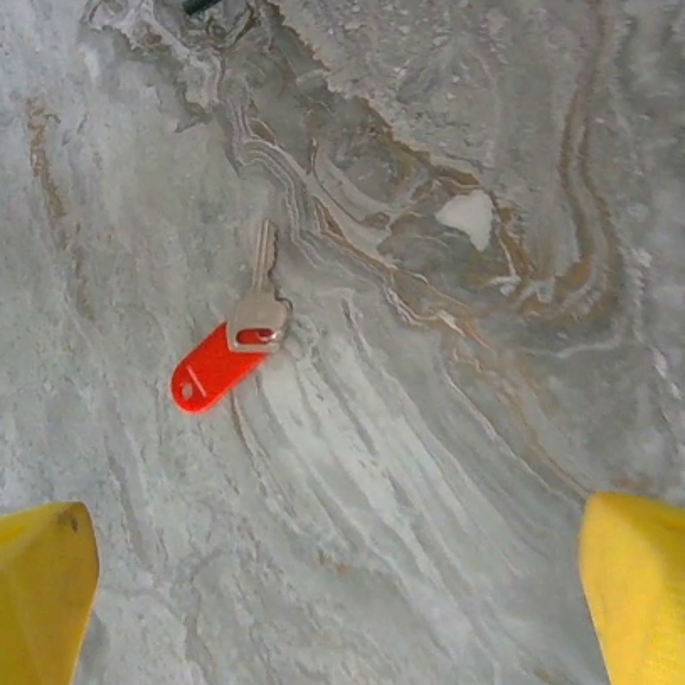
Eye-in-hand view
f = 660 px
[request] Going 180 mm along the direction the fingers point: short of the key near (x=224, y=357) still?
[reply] No
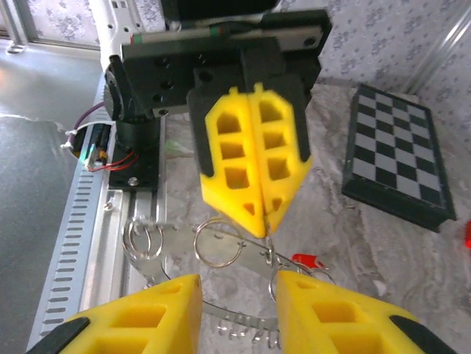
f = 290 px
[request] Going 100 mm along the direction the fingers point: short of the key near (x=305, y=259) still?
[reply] Yes
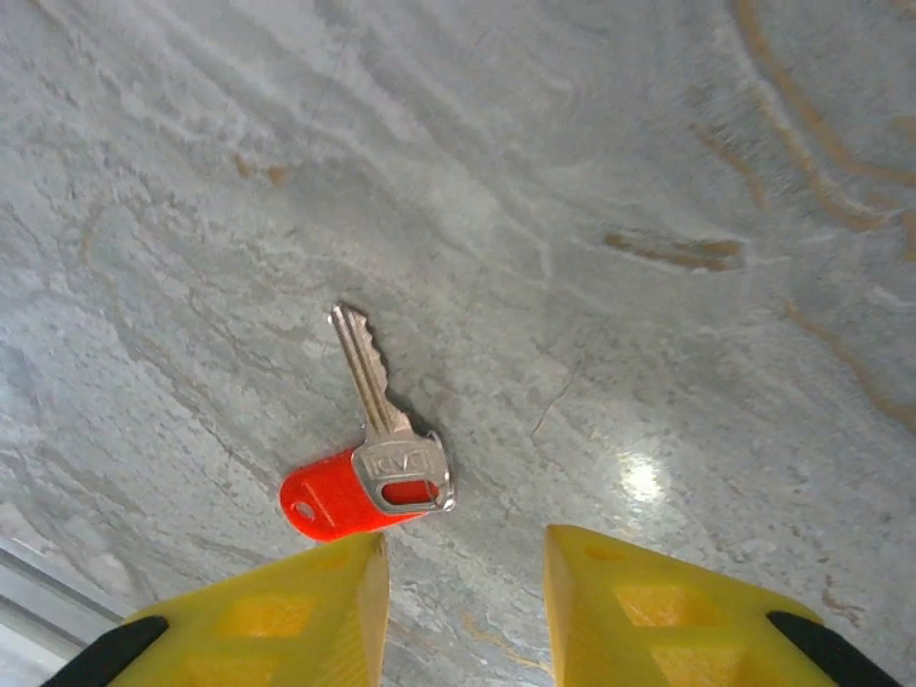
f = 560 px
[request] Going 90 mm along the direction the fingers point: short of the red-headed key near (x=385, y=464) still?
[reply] No
